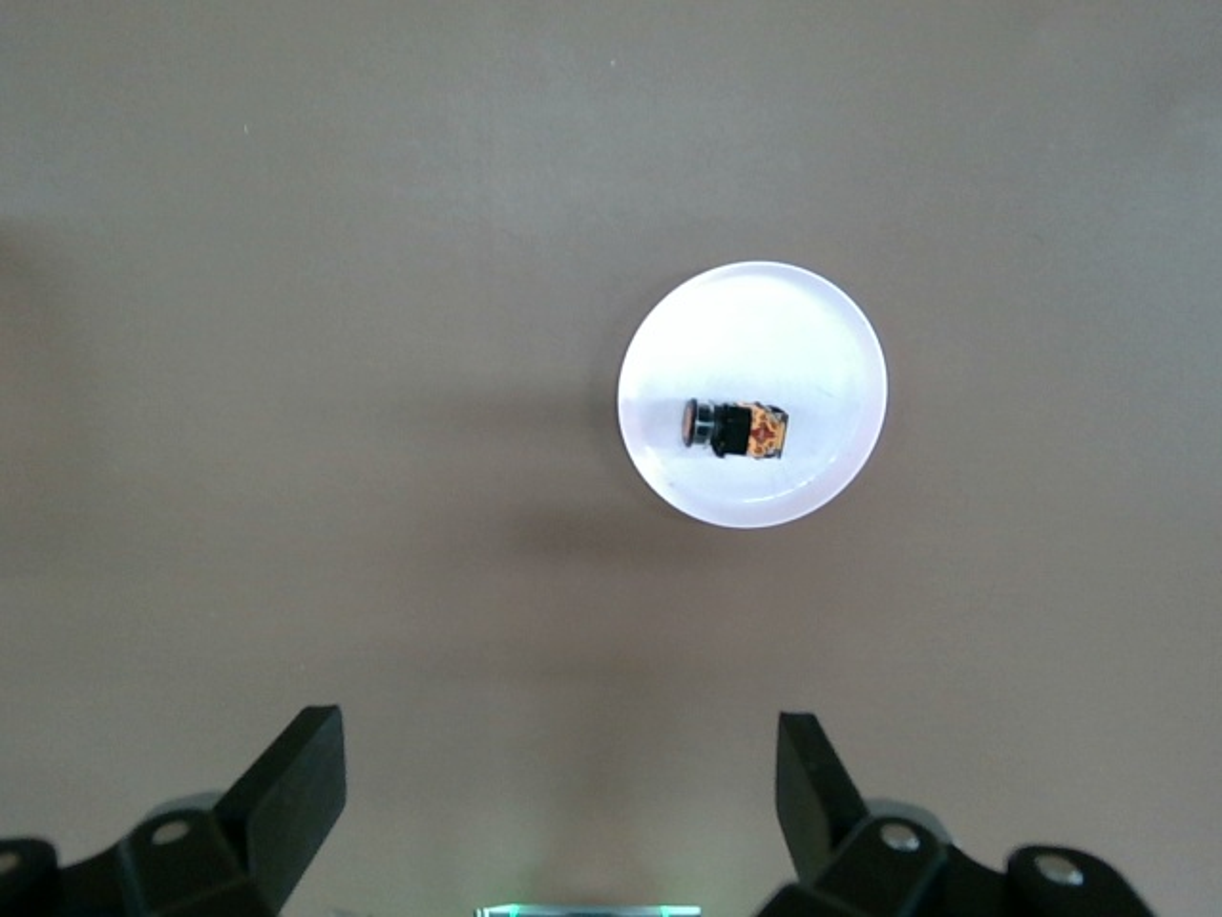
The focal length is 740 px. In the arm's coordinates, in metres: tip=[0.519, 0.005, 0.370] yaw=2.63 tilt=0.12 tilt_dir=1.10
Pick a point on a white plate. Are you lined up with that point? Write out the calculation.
White plate: pixel (766, 333)
Going straight down, the gripper lands at: (592, 425)
Error right in the picture ~ 0.120 m
Error up in the picture ~ 0.064 m
Picture right, in the arm's axes = (cos(yaw), sin(yaw)) = (cos(2.63), sin(2.63)) = (-0.872, 0.490)
Picture up, in the arm's axes = (-sin(yaw), cos(yaw)) = (-0.490, -0.872)
Move = error right * picture right + error up * picture up = 0.120 * (-0.872, 0.490) + 0.064 * (-0.490, -0.872) = (-0.136, 0.003) m
Target = tip + move = (0.519, 0.005) + (-0.136, 0.003) = (0.383, 0.008) m
Distance to move = sqrt((-0.136)**2 + 0.003**2) = 0.136 m
Lined up (within 0.02 m)? 0.136 >= 0.02, so no
